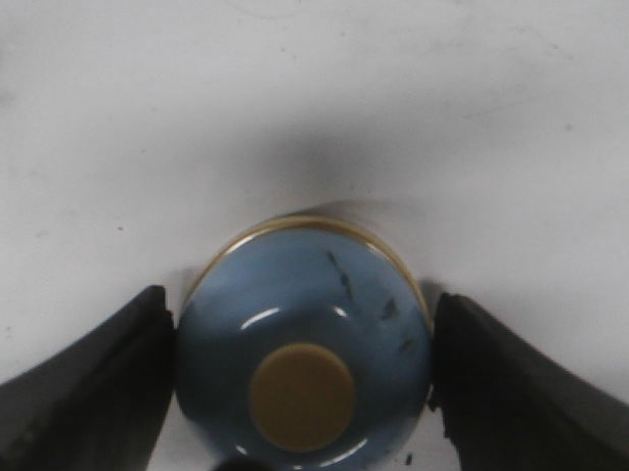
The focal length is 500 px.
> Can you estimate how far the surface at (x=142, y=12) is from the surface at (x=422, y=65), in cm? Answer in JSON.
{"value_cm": 7.8}
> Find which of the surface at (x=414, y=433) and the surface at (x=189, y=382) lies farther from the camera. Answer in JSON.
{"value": "surface at (x=414, y=433)"}
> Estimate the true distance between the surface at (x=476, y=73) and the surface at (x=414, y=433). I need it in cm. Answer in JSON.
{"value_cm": 10.0}
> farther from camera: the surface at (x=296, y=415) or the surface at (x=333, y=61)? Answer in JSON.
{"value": "surface at (x=333, y=61)"}
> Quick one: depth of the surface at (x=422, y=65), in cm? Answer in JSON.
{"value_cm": 13.5}
